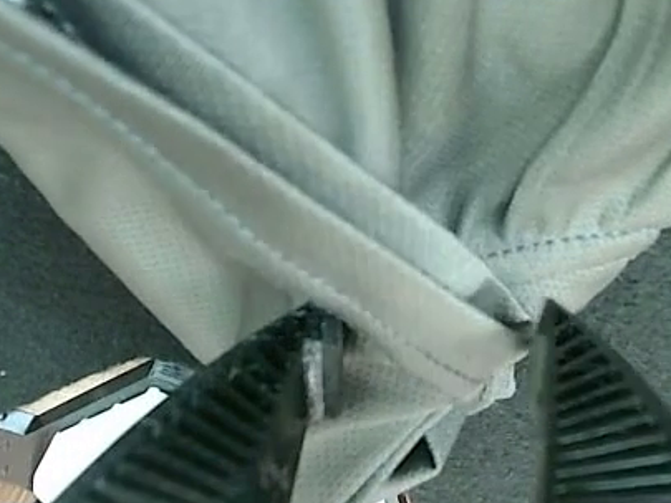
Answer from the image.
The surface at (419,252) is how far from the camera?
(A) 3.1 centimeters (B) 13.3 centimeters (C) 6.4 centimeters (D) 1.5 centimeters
(B) 13.3 centimeters

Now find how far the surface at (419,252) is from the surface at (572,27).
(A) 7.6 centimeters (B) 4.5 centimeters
(B) 4.5 centimeters

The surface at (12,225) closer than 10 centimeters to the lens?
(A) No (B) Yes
(A) No

